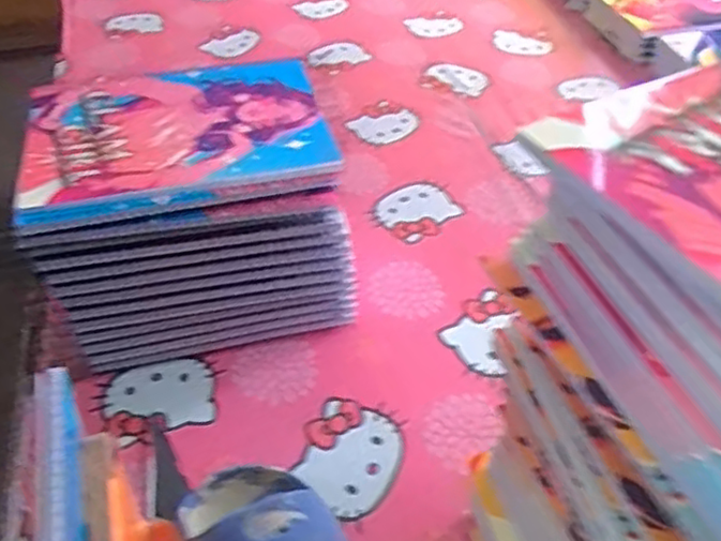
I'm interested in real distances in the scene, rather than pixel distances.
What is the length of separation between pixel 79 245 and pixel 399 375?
0.241 m

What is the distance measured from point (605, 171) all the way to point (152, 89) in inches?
15.75

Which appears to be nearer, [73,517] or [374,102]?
[73,517]

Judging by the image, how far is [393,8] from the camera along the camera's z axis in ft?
3.349

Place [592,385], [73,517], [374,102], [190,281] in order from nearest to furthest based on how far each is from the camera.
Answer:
1. [592,385]
2. [73,517]
3. [190,281]
4. [374,102]

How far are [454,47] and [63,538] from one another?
2.536 ft

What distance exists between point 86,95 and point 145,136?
0.068m

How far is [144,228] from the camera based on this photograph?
0.450 metres

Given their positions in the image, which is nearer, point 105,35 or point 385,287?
point 385,287

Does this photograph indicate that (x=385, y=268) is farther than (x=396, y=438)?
Yes

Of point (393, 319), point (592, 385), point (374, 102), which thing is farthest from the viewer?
point (374, 102)

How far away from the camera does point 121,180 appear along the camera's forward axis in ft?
1.473

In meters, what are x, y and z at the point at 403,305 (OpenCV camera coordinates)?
(0.035, 0.029, 0.584)

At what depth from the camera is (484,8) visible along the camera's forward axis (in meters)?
1.024

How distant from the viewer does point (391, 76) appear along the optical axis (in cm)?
86.8

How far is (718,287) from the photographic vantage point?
0.185 m

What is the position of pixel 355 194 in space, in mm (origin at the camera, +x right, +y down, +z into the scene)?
(-5, -73, 685)

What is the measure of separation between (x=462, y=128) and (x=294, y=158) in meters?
0.350

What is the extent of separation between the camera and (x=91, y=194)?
0.444 metres

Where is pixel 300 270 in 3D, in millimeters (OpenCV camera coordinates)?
(-42, 0, 503)

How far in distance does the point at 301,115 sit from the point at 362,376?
19.7 centimetres

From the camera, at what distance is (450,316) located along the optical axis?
0.580 metres

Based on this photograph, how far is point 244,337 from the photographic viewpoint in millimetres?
545
